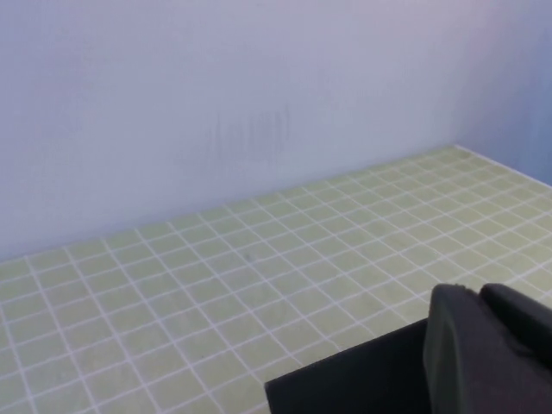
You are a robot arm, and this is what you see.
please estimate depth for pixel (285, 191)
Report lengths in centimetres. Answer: 88.4
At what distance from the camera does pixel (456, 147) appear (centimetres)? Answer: 106.8
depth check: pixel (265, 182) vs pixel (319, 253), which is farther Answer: pixel (265, 182)
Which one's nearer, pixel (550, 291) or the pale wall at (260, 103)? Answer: pixel (550, 291)
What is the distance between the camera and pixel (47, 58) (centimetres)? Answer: 60.2
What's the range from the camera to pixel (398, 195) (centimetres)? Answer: 88.4
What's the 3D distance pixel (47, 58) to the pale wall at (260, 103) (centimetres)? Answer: 30.0
